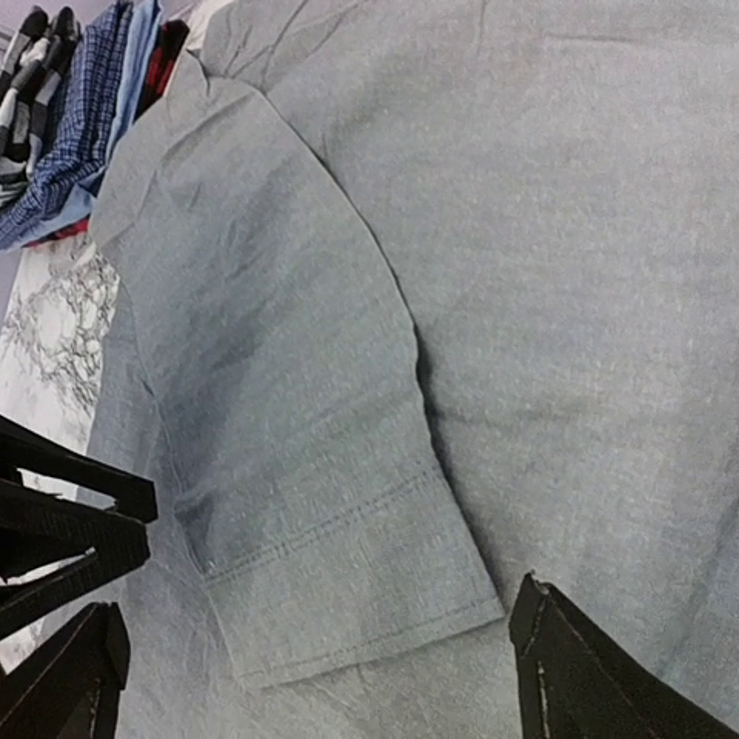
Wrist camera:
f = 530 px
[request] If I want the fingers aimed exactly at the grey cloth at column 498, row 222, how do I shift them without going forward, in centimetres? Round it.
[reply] 7 centimeters to the right, 6 centimeters up
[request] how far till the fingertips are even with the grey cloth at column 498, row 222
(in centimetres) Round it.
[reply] Around 12 centimeters
